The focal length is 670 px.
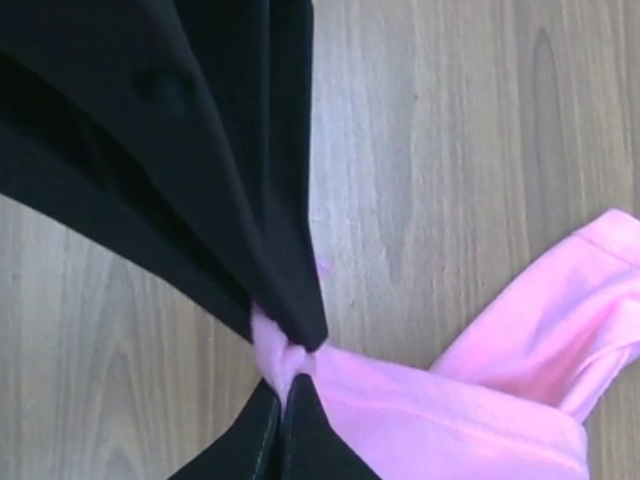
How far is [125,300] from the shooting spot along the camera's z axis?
304 mm

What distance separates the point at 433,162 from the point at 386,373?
10.6 cm

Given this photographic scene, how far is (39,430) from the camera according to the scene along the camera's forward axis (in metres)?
0.288

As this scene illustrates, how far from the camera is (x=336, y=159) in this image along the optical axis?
0.326 m

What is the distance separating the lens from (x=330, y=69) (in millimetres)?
336

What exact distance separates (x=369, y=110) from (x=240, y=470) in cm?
26.3

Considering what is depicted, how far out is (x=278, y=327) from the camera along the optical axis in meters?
0.142

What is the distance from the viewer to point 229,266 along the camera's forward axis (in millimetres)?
123

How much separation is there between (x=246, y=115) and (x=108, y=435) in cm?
21.3

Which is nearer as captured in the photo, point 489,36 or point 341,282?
point 341,282

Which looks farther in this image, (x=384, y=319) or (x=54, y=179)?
(x=384, y=319)

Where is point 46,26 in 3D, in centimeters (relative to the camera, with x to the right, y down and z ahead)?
(-3.1, -2.4, 7.7)

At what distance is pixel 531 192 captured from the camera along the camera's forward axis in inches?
12.95

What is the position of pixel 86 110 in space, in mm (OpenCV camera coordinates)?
(-32, -17, 92)

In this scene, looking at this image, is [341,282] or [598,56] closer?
[341,282]

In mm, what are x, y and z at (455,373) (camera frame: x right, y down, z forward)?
(62, 61, 299)

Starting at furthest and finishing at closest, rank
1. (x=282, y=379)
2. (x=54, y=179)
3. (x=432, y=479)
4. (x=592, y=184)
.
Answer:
(x=592, y=184), (x=432, y=479), (x=282, y=379), (x=54, y=179)

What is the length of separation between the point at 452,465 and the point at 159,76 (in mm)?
235

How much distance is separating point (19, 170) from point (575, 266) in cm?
26.9

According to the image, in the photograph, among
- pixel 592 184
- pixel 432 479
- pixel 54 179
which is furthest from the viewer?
pixel 592 184

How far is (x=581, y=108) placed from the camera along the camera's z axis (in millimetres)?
341

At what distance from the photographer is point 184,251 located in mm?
122

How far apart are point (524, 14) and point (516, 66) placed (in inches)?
1.14
